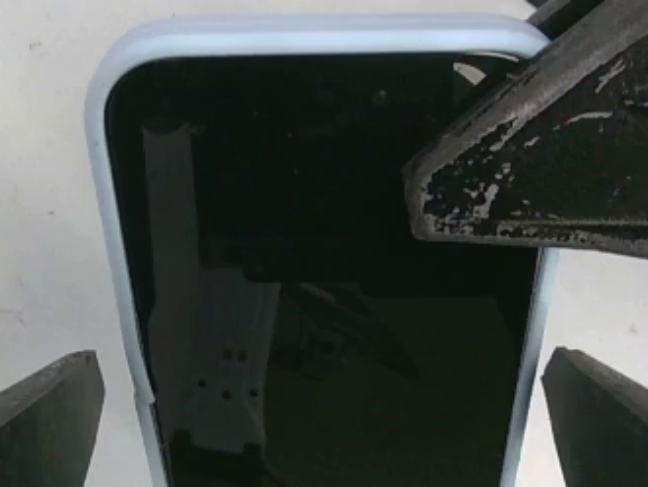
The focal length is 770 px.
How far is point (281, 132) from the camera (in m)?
0.117
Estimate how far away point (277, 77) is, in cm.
11.3
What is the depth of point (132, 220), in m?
0.124
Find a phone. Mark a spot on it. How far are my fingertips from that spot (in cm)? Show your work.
Where the fingertips would meet: pixel (321, 352), depth ≈ 14.9 cm
Phone: pixel (334, 364), depth ≈ 14.1 cm
Forward = object depth − fingertip depth = 14.1 − 14.9 = -0.8 cm
Right of the fingertips ≈ 0.3 cm
Down from the fingertips ≈ 0.1 cm
Distance = √(forward² + right² + down²) = √((-0.8)² + 0.3² + 0.1²) = 0.9 cm
